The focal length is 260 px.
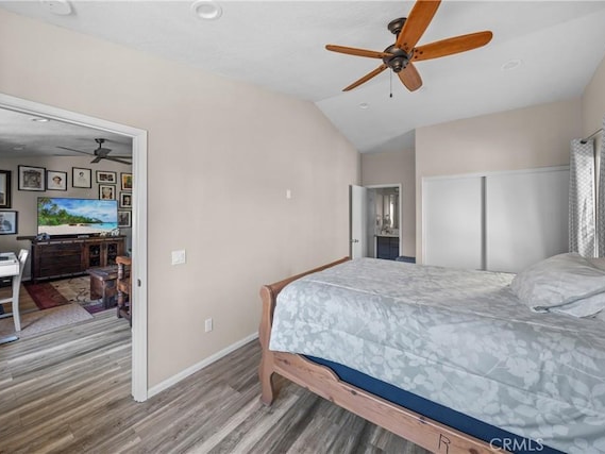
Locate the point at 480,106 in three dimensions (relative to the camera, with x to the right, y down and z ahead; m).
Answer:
(2.38, -1.61, 3.49)

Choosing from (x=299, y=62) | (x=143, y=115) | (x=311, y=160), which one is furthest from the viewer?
(x=311, y=160)

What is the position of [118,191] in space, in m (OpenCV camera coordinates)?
(-4.48, -0.85, 6.09)

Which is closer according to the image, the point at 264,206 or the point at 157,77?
the point at 157,77

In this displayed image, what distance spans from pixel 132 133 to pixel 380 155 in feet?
14.8

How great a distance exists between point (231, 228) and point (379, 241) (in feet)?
13.5

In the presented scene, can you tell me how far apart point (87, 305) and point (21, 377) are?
5.81ft

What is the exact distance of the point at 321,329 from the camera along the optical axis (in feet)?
5.39

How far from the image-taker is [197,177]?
2353mm

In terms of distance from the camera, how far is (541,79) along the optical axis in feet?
9.47

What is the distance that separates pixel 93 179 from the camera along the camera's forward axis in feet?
18.6

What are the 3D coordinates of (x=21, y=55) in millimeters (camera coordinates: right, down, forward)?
(-1657, -1008, 1463)

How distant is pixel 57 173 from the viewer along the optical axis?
5.14 metres

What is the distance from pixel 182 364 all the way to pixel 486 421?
2.22 metres

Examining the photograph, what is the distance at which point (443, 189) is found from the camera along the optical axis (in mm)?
3988

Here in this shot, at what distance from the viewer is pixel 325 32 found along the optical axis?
6.73 ft

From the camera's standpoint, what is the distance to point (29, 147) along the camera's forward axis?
407 centimetres

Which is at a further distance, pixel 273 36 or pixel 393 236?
pixel 393 236

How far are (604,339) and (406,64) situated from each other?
187 centimetres

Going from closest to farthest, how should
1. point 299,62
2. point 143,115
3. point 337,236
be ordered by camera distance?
point 143,115 → point 299,62 → point 337,236

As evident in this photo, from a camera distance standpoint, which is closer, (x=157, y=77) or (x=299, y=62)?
(x=157, y=77)

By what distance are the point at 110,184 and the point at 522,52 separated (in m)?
7.56

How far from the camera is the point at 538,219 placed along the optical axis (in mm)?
3428
